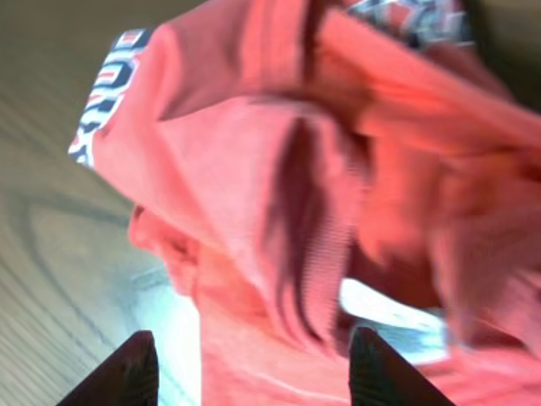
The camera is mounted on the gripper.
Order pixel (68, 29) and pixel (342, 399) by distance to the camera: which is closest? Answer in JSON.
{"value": "pixel (342, 399)"}

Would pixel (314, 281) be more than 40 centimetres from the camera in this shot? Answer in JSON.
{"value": false}

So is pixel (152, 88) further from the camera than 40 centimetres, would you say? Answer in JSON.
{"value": false}

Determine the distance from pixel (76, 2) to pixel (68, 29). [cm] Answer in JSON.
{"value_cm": 1.8}

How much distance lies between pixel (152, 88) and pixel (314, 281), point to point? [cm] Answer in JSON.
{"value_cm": 10.1}

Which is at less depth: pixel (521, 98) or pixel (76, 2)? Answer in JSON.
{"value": "pixel (521, 98)"}

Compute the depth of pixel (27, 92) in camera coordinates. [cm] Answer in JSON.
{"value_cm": 29.7}

